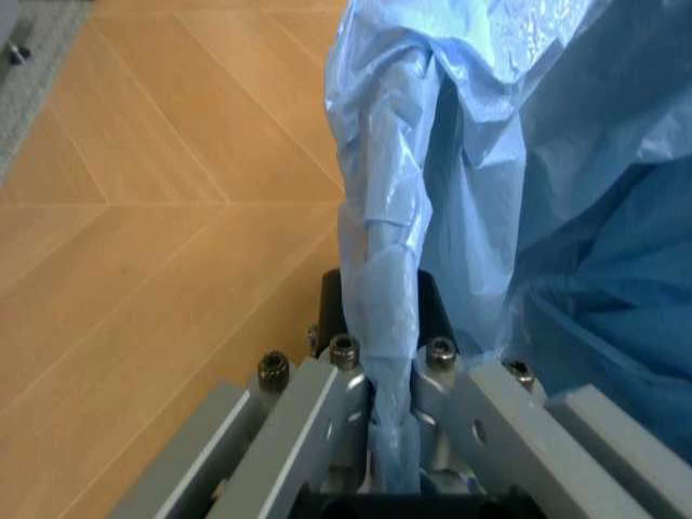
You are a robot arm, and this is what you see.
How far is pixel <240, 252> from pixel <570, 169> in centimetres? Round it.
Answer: 45 centimetres
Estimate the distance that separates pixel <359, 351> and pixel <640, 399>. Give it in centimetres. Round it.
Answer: 17 centimetres
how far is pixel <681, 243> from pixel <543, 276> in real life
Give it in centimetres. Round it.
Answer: 6 centimetres
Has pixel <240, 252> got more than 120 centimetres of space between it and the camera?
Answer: no
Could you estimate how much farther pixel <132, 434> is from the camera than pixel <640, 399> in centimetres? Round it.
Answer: 26 centimetres
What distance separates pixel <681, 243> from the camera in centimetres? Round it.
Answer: 16 centimetres
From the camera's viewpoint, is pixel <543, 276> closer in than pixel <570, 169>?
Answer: no
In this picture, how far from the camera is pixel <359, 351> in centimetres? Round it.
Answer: 9 centimetres
